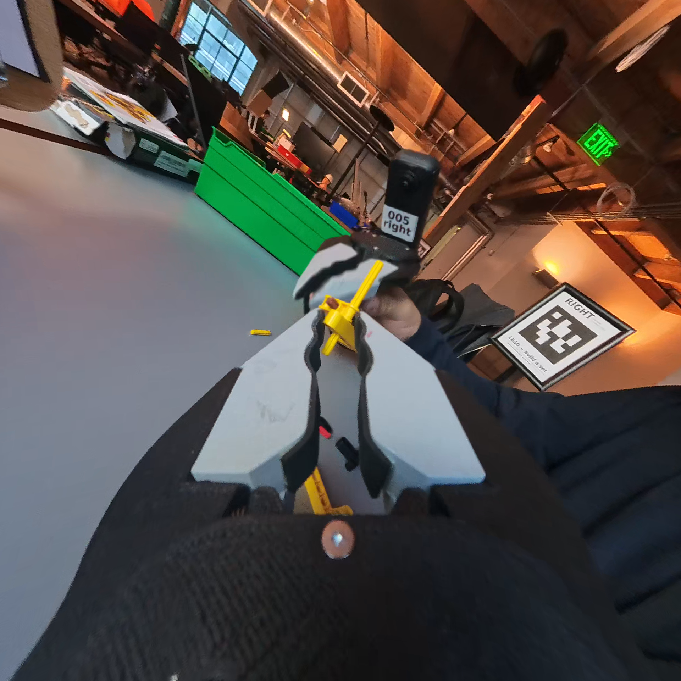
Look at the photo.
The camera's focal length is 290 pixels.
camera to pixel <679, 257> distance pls 337.4 cm
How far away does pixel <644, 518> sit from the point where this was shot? 25.3 cm
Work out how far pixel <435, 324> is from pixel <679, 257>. 417.9 cm
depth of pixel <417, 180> 25.9 cm
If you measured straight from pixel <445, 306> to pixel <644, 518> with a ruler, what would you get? 119.1 cm
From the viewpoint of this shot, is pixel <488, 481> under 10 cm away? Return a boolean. True
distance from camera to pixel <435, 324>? 136.2 cm
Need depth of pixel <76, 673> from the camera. 3.7 cm
